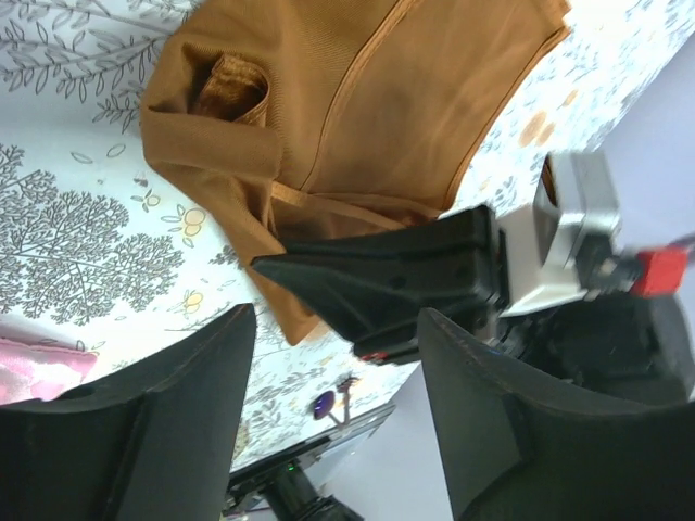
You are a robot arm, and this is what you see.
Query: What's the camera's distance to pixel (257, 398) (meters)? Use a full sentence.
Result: Pixel (257, 398) is at a depth of 0.394 m.
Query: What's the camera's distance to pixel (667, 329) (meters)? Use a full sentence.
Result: Pixel (667, 329) is at a depth of 0.214 m.
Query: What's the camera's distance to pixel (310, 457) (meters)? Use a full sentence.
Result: Pixel (310, 457) is at a depth of 0.641 m.
